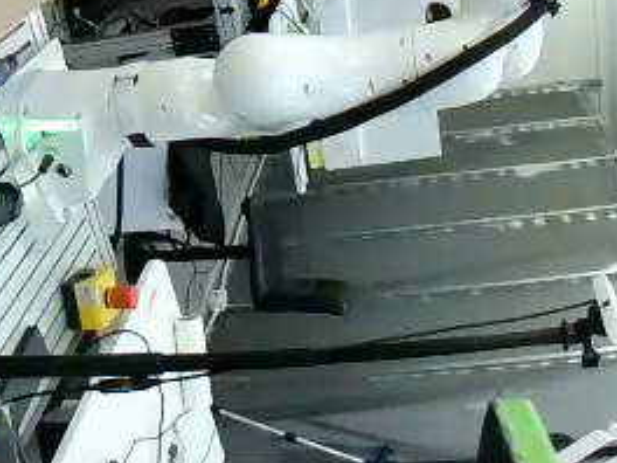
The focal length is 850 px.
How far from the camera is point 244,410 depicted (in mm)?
3228

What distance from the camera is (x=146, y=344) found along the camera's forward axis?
1.271 meters

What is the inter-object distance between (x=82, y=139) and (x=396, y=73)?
1.348ft

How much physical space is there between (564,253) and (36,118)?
332.8 cm

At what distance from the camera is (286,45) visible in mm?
1001

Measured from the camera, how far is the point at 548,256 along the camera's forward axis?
400.0 centimetres

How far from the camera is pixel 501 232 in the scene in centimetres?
417.9

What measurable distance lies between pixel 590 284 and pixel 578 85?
1.462 m

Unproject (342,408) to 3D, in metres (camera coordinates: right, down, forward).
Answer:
(0.139, 0.694, 3.293)

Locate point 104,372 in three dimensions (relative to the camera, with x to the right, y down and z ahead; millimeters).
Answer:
(-195, 139, 796)

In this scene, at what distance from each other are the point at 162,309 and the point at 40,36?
0.492 m

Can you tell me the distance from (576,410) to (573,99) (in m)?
2.312

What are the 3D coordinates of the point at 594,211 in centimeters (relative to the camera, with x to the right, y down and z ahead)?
(146.0, -8.3, 416.2)

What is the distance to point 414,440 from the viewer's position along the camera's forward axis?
315.8 centimetres

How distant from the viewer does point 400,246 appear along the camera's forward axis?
4246 mm

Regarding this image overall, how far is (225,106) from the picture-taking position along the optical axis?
103.1 centimetres

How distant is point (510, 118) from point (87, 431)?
13.820 feet

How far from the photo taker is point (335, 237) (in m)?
4.383

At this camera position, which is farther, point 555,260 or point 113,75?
point 555,260
